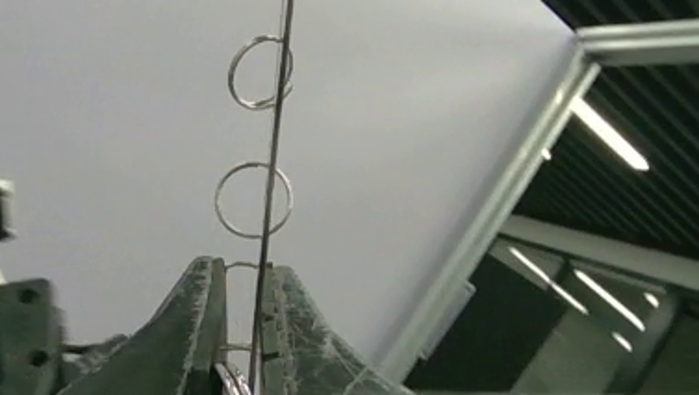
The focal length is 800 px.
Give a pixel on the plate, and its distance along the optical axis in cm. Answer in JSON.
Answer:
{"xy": [280, 21], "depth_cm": 78.9}

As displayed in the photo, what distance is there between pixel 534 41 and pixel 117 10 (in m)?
0.475

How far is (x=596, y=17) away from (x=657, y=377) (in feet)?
6.993

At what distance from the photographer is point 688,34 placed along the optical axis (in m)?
0.810

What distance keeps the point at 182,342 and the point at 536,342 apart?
1.024m

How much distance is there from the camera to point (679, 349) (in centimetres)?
434.7

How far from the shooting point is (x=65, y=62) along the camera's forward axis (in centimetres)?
69.9

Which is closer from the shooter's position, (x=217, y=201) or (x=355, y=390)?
(x=355, y=390)

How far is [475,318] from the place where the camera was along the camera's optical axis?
107.6 centimetres

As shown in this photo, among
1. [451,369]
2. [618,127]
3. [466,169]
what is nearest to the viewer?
[466,169]

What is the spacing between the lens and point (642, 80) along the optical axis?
3.325m

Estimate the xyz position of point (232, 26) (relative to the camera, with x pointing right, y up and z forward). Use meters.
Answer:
(-0.114, 0.166, 0.766)

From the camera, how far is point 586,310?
4.770m

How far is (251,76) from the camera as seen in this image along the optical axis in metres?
0.783

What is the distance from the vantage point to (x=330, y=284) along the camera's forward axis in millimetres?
856

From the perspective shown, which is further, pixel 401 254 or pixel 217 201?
pixel 401 254

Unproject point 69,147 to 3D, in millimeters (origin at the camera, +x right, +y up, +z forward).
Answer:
(-257, 46, 709)

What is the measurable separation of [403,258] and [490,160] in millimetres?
152
